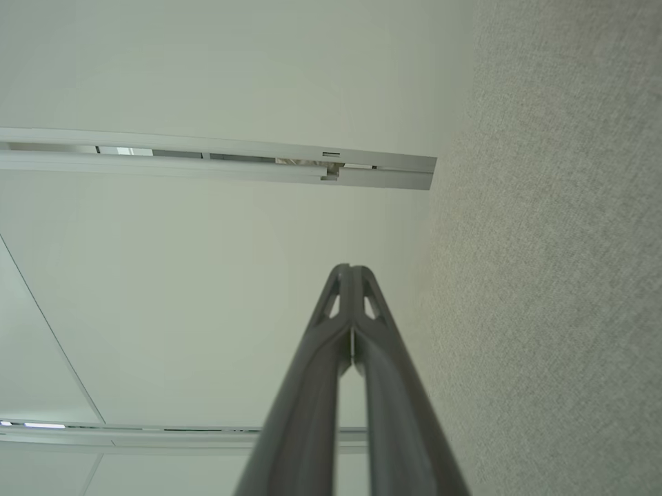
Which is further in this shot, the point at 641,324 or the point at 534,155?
the point at 534,155

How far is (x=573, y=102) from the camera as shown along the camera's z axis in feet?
0.579

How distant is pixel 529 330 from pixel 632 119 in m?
0.130

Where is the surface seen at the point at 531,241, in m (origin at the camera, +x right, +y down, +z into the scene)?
(0.127, -0.004, 0.211)

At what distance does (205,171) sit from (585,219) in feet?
1.901

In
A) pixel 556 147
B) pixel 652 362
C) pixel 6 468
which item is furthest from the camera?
pixel 6 468

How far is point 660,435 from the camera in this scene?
0.128 metres

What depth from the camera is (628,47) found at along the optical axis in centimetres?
14.4

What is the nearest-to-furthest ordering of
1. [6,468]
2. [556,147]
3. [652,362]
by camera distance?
[652,362] < [556,147] < [6,468]

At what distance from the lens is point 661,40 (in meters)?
0.129

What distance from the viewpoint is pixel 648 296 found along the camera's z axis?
13.4 centimetres

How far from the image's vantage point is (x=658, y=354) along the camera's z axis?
12.9 cm

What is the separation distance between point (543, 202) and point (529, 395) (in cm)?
12.2

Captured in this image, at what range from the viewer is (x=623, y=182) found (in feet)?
0.482

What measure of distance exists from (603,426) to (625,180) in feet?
0.381

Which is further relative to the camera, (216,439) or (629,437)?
(216,439)

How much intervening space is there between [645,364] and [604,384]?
0.026m

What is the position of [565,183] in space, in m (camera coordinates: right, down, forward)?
(0.130, -0.036, 0.183)

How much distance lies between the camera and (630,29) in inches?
5.63

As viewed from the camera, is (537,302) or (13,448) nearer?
(537,302)

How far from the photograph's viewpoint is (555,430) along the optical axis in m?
0.187

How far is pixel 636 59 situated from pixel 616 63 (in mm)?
11

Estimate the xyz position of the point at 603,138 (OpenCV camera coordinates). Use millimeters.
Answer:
(133, -54, 158)
